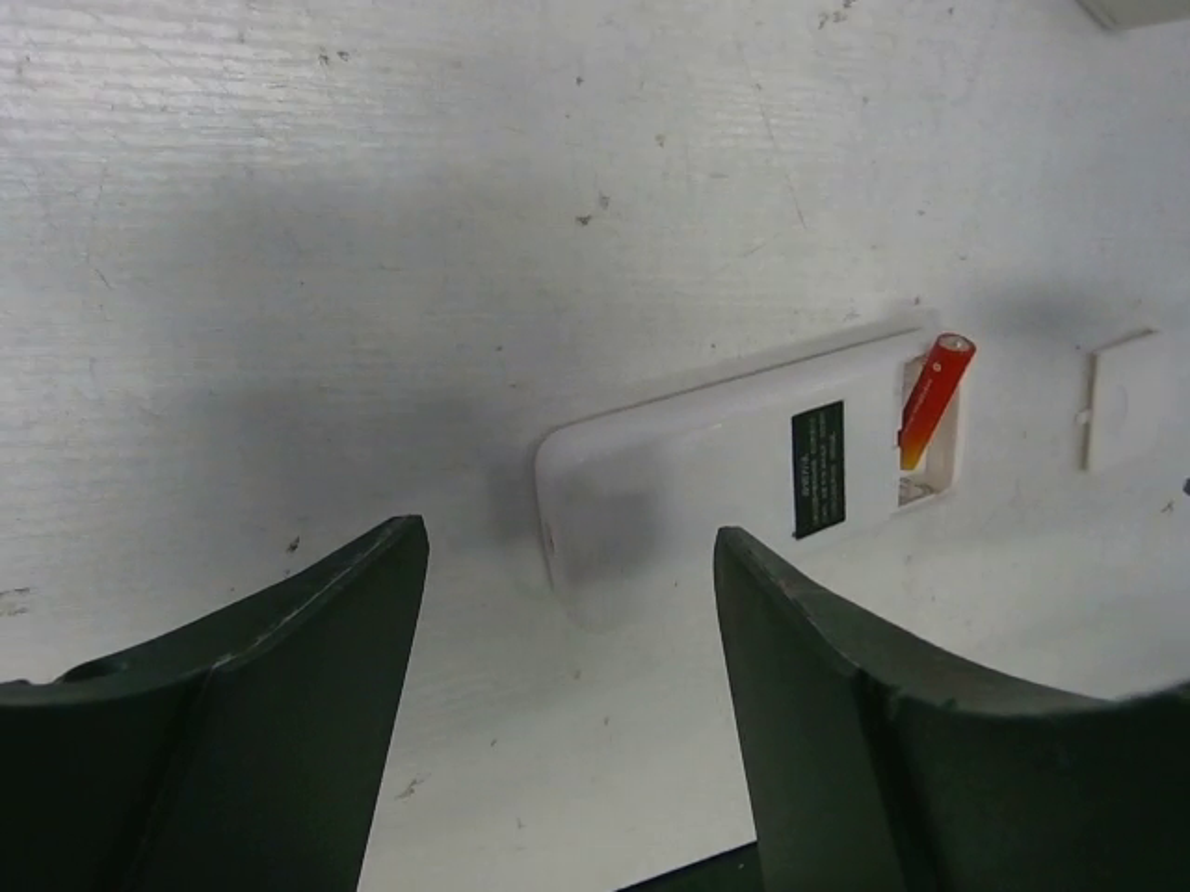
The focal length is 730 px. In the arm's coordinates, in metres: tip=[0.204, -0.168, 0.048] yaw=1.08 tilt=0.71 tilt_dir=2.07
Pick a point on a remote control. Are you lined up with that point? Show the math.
Remote control: at (707, 463)
Spot straight below the gripper: (512, 486)
Offset right in the picture ≈ 0.045 m
Offset up in the picture ≈ 0.006 m
Picture right, in the arm's axes = (cos(yaw), sin(yaw)) = (cos(1.08), sin(1.08)) = (0.471, 0.882)
Picture up, in the arm's axes = (-sin(yaw), cos(yaw)) = (-0.882, 0.471)
Move = offset right × picture right + offset up × picture up = 0.045 × (0.471, 0.882) + 0.006 × (-0.882, 0.471) = (0.016, 0.043) m
New position = tip + move = (0.204, -0.168) + (0.016, 0.043) = (0.220, -0.125) m
Length of the move = √(0.016² + 0.043²) = 0.046 m
Lined up (within 0.02 m)? 0.046 ≥ 0.02, so no
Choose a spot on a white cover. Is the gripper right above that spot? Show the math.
White cover: at (1125, 400)
Spot straight below the gripper: (512, 486)
Offset right in the picture ≈ 0.234 m
Offset up in the picture ≈ 0.001 m
Picture right, in the arm's axes = (cos(yaw), sin(yaw)) = (cos(1.08), sin(1.08)) = (0.471, 0.882)
Picture up, in the arm's axes = (-sin(yaw), cos(yaw)) = (-0.882, 0.471)
Move = offset right × picture right + offset up × picture up = 0.234 × (0.471, 0.882) + 0.001 × (-0.882, 0.471) = (0.109, 0.207) m
New position = tip + move = (0.204, -0.168) + (0.109, 0.207) = (0.313, 0.039) m
Length of the move = √(0.109² + 0.207²) = 0.234 m
Lined up (within 0.02 m)? 0.234 ≥ 0.02, so no
